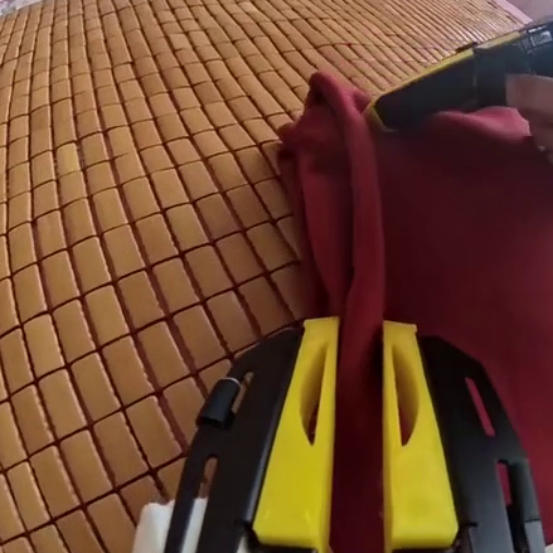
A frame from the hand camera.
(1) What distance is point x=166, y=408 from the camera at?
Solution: 20.1 cm
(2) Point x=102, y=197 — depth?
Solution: 27.3 cm
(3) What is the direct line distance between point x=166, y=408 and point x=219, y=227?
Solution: 13.3 cm
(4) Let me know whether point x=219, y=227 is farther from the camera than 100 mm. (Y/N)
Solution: Y
